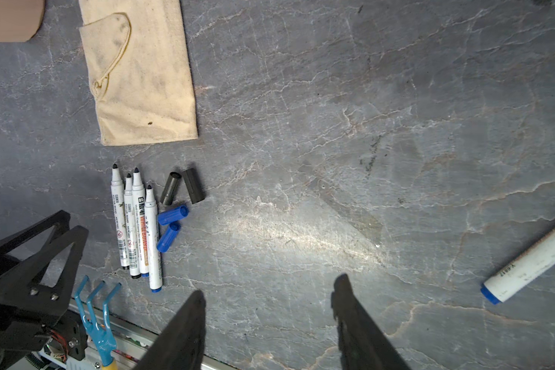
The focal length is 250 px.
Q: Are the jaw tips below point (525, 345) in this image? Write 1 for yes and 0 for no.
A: 0
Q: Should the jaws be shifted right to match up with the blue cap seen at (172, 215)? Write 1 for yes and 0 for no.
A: 0
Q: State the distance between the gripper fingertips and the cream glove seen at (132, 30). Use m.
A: 0.287 meters
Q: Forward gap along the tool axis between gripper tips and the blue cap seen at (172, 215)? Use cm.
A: 16.2 centimeters
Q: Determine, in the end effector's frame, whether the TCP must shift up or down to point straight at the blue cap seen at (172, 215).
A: down
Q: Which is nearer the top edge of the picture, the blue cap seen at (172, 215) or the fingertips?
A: the blue cap seen at (172, 215)
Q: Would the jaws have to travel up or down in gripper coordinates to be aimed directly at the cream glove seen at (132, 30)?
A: up
